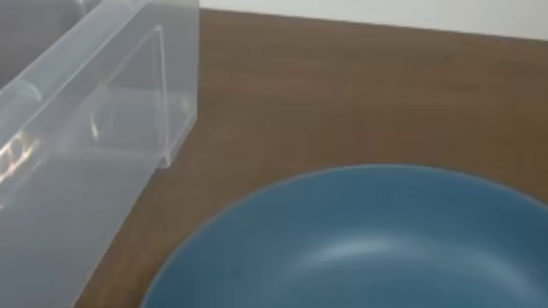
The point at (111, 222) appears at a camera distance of 14.3 in.
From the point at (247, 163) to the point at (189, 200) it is 1.8 in.
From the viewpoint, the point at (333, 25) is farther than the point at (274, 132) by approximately 6.0 in.
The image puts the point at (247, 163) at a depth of 17.0 in.
